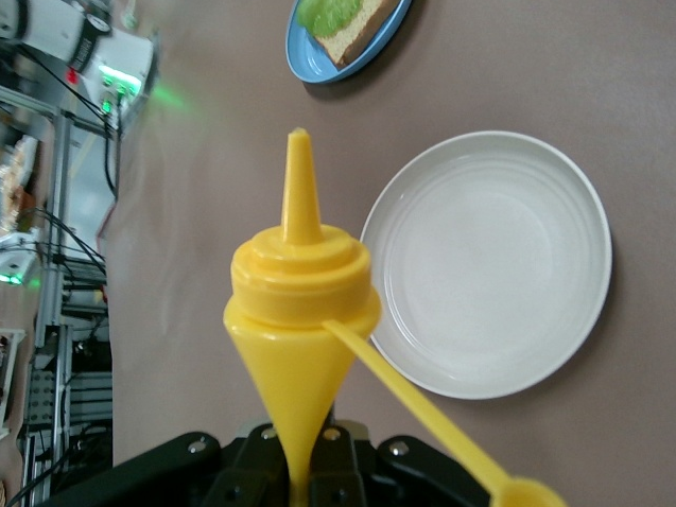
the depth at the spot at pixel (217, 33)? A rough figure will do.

Roughly 0.74 metres.

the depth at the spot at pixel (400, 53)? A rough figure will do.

Roughly 0.42 metres.

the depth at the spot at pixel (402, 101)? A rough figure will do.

Roughly 0.41 metres.

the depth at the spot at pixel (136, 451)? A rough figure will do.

Roughly 0.65 metres.

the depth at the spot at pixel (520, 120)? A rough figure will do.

Roughly 0.32 metres.

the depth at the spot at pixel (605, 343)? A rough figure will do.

Roughly 0.25 metres.

